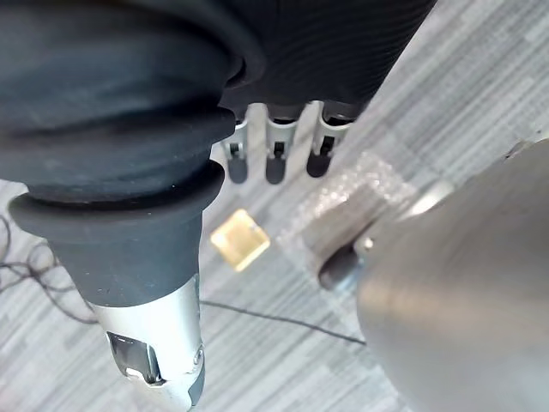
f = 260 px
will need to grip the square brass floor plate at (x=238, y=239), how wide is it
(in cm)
Approximately 10.6 centimeters.
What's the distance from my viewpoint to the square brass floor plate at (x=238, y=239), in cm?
Approximately 58.6 centimeters.
